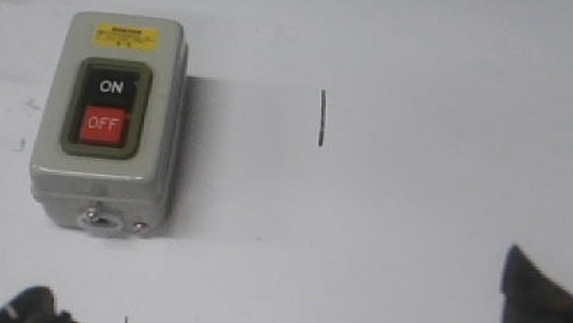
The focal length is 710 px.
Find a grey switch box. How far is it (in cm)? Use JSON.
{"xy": [102, 165], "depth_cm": 30.7}
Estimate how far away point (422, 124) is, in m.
0.39
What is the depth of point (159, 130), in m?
0.32
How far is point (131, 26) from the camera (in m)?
0.35
